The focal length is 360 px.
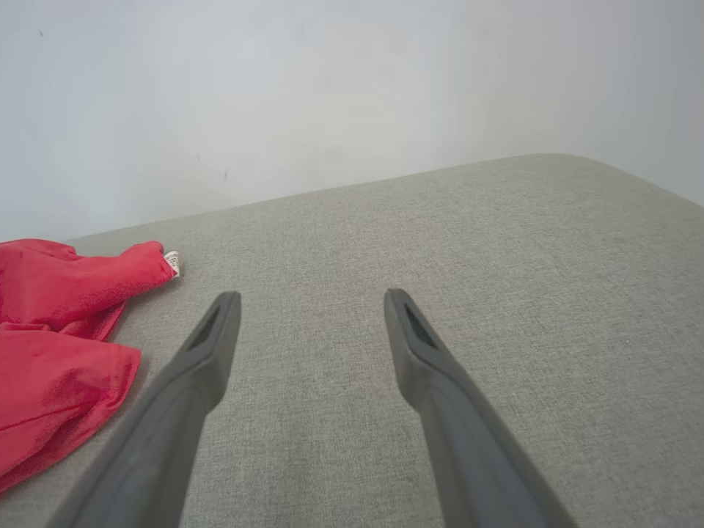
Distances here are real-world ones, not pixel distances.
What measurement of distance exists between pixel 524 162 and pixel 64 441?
0.504 metres

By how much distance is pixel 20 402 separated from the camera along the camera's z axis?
16.3cm

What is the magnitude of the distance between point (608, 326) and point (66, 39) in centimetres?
68.0

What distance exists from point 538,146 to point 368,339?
0.553m

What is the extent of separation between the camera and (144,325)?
0.808 feet

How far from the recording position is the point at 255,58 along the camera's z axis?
0.495 metres

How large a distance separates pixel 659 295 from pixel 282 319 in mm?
238

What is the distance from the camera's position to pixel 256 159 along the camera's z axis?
566mm

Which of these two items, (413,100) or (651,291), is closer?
(651,291)

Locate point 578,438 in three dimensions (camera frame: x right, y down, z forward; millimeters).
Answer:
(102, 79, 168)

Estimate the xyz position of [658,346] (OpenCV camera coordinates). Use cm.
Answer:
(16.5, 4.5, 20.2)

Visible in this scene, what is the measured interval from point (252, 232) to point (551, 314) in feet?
0.855

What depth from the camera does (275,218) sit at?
37.9 centimetres

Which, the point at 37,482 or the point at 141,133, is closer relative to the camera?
the point at 37,482

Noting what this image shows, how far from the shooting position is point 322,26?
1.599 feet

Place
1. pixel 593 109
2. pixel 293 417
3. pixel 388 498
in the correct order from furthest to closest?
pixel 593 109, pixel 293 417, pixel 388 498

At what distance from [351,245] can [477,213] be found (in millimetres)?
122

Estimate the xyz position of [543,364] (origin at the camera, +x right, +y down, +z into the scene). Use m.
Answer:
(0.102, 0.053, 0.198)

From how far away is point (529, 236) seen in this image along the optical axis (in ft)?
0.965

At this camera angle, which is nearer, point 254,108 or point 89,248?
point 89,248

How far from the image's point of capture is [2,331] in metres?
0.192

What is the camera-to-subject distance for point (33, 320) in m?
0.212

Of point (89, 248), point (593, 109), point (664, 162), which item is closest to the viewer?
point (89, 248)
